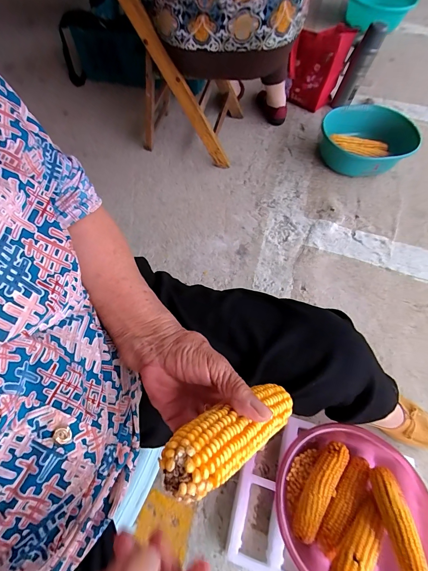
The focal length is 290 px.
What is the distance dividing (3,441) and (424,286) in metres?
1.03

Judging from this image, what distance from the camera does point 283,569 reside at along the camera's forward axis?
546 millimetres

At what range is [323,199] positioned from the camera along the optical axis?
3.360 feet

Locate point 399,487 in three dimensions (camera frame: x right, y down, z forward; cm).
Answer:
(31.9, 35.3, 54.1)

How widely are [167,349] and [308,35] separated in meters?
1.40

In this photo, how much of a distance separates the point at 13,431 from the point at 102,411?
0.06 metres

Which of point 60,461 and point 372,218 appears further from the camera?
point 372,218

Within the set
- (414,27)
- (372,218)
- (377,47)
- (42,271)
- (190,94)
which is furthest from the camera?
(414,27)

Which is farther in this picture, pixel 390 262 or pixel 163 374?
pixel 390 262

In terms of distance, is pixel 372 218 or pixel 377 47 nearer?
pixel 372 218

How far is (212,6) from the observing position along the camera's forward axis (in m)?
0.66

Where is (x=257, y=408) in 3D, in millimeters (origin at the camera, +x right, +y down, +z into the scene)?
(32, 94, 225)

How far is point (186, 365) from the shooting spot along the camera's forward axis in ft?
0.81

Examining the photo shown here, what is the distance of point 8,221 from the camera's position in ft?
0.60

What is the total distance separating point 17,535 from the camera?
7.26 inches

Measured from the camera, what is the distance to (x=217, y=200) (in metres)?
1.01

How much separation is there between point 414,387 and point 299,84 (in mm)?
1224

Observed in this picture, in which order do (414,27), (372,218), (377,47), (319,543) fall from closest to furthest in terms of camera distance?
(319,543)
(372,218)
(377,47)
(414,27)

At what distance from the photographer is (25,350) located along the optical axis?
192 millimetres

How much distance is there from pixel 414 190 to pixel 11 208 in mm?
1283

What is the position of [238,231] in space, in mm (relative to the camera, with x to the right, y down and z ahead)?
(77, -182, 952)

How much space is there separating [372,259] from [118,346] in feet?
2.85

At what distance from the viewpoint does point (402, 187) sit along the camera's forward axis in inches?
43.13
